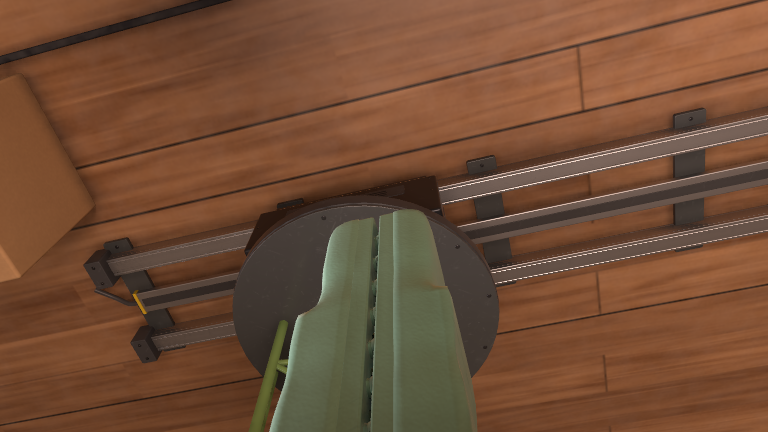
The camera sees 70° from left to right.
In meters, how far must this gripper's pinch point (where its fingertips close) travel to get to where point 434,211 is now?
0.801

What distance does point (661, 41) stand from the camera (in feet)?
3.334

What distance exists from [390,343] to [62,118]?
1.225m

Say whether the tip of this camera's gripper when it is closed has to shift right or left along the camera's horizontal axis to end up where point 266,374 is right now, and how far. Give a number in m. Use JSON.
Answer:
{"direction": "left", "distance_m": 0.192}

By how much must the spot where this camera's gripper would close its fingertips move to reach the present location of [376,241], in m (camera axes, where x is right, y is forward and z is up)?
(-0.003, -0.028, -0.005)

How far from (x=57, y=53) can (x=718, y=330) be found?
158.1 centimetres

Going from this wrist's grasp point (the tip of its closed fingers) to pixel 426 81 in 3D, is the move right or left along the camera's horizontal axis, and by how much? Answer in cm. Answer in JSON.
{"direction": "right", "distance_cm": 8.1}

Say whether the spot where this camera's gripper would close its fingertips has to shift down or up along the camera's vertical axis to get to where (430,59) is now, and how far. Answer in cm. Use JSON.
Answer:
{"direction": "up", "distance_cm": 29.7}

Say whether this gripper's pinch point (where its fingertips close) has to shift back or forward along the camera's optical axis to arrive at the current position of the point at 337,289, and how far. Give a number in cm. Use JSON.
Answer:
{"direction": "back", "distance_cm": 4.5}

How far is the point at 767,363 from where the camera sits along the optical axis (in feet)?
4.535

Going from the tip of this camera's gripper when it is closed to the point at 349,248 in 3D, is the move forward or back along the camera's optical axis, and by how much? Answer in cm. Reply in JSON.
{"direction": "back", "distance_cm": 3.3}

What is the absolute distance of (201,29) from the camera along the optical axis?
3.336 ft

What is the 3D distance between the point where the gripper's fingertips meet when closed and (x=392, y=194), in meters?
0.885

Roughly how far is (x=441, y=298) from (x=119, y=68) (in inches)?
44.59

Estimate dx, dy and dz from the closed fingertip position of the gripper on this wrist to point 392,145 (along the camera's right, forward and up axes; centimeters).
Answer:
(1.6, 97.3, 14.5)

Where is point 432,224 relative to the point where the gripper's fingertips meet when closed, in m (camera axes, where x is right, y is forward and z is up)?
(0.079, 0.762, -0.014)

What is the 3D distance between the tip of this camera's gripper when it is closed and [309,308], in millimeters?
875

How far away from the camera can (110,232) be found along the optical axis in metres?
1.226

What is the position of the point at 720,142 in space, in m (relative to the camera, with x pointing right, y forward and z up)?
(0.656, 1.067, 0.143)

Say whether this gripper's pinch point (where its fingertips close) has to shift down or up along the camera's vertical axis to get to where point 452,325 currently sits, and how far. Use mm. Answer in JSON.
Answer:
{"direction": "down", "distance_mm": 17}
